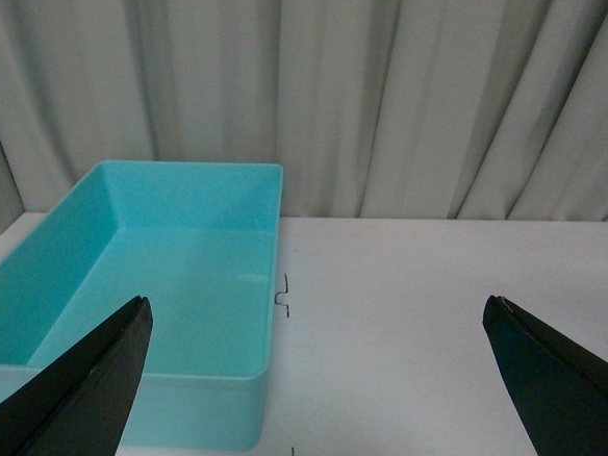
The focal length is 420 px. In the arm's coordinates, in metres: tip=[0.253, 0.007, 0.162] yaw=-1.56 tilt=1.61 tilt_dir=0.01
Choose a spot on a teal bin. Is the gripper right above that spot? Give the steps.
Teal bin: at (4, 310)
Spot straight below the gripper: below the picture
Offset right in the picture ≈ -0.244 m
Offset up in the picture ≈ 0.203 m
Picture right, in the arm's axes = (cos(yaw), sin(yaw)) = (cos(-1.56), sin(-1.56)) = (0.011, -1.000)
Picture up, in the arm's axes = (-sin(yaw), cos(yaw)) = (1.000, 0.011)
Move = offset right · picture right + offset up · picture up = -0.244 · (0.011, -1.000) + 0.203 · (1.000, 0.011) = (0.200, 0.246) m
New position = tip + move = (0.253, 0.007) + (0.200, 0.246) = (0.453, 0.253) m
Distance to move = √(0.200² + 0.246²) = 0.317 m
Lined up (within 0.02 m)? 0.317 ≥ 0.02, so no
